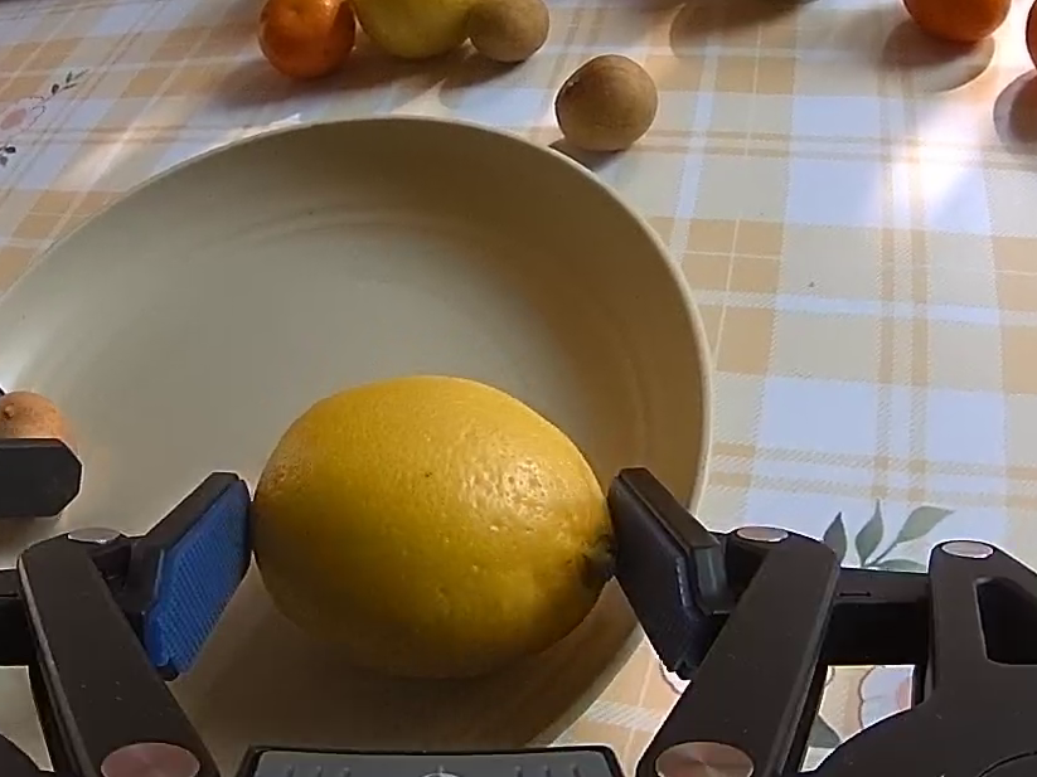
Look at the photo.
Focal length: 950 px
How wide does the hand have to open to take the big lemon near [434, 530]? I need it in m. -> ~0.049 metres
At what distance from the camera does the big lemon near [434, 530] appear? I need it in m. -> ~0.115 metres
